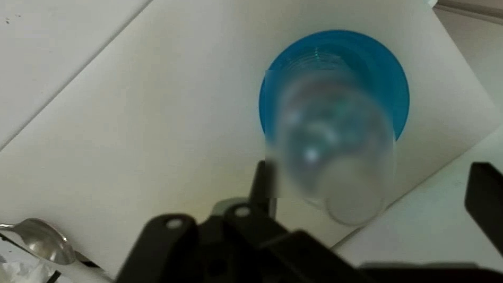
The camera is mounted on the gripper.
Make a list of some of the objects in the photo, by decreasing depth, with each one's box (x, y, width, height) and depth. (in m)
- blue bowl: [259, 30, 151, 113]; 0.326 m
- clear plastic bottle: [275, 53, 120, 173]; 0.182 m

